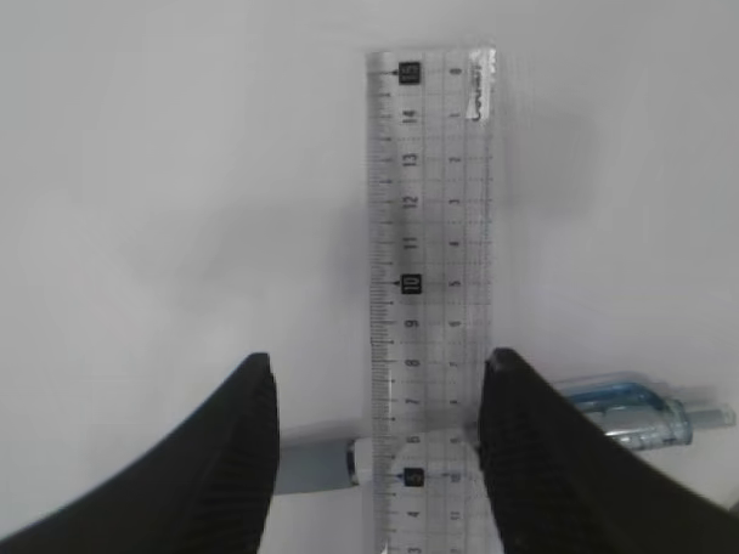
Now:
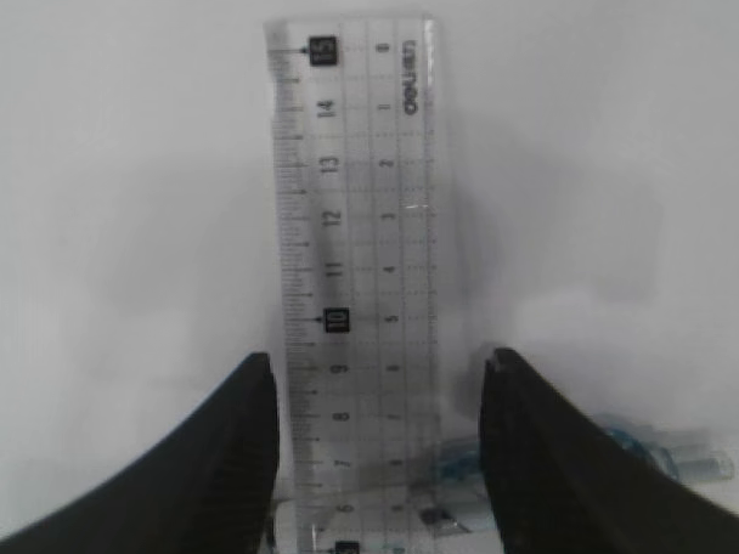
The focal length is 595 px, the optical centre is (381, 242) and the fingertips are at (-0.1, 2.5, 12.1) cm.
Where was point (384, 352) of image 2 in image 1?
[448, 311]
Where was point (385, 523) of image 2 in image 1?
[445, 452]
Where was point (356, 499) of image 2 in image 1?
[422, 432]
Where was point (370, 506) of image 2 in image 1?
[433, 438]
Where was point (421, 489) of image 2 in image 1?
[475, 425]
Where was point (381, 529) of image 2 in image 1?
[441, 458]
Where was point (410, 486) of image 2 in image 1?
[464, 423]
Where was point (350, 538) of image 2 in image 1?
[416, 465]
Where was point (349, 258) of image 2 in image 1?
[422, 234]
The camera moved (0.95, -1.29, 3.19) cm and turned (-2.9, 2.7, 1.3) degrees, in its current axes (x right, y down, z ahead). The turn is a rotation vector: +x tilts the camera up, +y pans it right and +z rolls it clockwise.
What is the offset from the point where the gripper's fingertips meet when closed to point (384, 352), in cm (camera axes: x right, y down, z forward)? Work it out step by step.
Same point in image 1: (448, 311)
Lens distortion: small
Without the rotation = (448, 311) rotated by (2.9, -2.7, -1.3) degrees = (421, 279)
Disparity in y = 279 - 352 = -73 px
Pixels from centre = 279 - 242 = 37 px
Depth = (focal length * move down - pixels from centre * move ahead) / disparity = (595 * (-1.29) - 37 * 3.19) / (-73) = (-767.55 - 118.03) / (-73) = -885.58 / (-73) = 12.1 cm
Right of the camera = (x - centre x) * depth / focal length = (384 - 381) * 12.1 / 595 = 0.1 cm
Down from the camera = (y - centre y) * depth / focal length = (352 - 242) * 12.1 / 595 = 2.2 cm
Offset = (right, down, depth) - fingertips = (0.1, 2.2, 12.1) - (-0.1, 2.5, 12.1) = (0.2, -0.3, 0.0) cm
Between the fingers? yes
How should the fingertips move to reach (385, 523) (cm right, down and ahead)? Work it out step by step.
Same point in image 1: (445, 452)
Lens distortion: small
Without the rotation = (445, 452) rotated by (2.9, -2.7, -1.3) degrees = (420, 417)
Disparity in y = 417 - 523 = -106 px
Pixels from centre = 417 - 242 = 175 px
Depth = (focal length * move down - pixels from centre * move ahead) / disparity = (595 * (-1.29) - 175 * 3.19) / (-106) = (-767.55 - 558.25) / (-106) = -1325.8 / (-106) = 12.5 cm
Right of the camera = (x - centre x) * depth / focal length = (385 - 381) * 12.5 / 595 = 0.1 cm
Down from the camera = (y - centre y) * depth / focal length = (523 - 242) * 12.5 / 595 = 5.9 cm
Offset = (right, down, depth) - fingertips = (0.1, 5.9, 12.5) - (-0.1, 2.5, 12.1) = (0.2, 3.4, 0.4) cm
Between the fingers? no
